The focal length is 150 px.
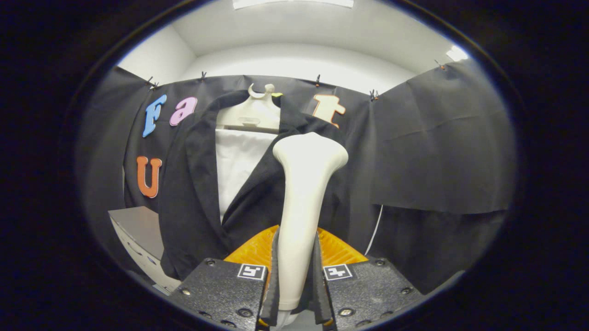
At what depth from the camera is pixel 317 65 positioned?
76.6cm

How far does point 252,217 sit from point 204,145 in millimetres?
155

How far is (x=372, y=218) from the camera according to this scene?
63.4cm

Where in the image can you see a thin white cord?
(375, 230)

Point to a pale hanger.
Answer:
(251,112)

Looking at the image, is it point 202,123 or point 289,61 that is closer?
point 202,123

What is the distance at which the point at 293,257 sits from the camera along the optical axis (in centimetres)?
9.7

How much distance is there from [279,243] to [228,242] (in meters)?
0.14

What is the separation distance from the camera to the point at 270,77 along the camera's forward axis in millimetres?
706

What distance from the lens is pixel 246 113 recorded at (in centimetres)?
26.7

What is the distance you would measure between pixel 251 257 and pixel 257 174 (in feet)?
0.47

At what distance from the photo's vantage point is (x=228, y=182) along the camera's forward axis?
0.22 meters

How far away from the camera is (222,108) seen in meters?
0.27

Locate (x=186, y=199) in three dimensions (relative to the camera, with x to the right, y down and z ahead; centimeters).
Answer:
(-19.2, 6.3, 19.2)

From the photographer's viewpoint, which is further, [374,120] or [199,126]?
[374,120]

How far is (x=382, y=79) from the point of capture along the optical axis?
2.566 ft

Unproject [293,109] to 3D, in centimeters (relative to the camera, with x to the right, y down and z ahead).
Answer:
(-1.0, -12.5, 25.8)

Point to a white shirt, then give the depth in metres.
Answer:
(236, 160), 0.234 metres

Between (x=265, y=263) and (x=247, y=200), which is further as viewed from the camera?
(x=247, y=200)

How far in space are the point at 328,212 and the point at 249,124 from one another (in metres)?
0.23

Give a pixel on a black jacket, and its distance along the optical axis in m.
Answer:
[193, 193], 0.196 m

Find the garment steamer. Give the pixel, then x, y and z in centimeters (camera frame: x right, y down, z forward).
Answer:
[303, 193], at (0.4, 2.5, 12.4)
